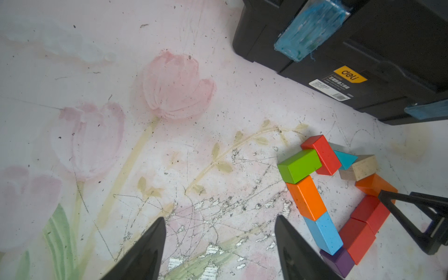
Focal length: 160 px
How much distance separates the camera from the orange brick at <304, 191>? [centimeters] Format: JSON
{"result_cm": 24.5}
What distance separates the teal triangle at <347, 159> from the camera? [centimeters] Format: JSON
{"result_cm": 27.3}
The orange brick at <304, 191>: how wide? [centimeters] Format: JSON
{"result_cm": 3.9}
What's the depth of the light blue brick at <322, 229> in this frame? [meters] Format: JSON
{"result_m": 0.245}
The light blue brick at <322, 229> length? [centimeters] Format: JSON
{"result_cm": 5.6}
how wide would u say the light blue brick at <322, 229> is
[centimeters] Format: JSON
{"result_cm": 3.8}
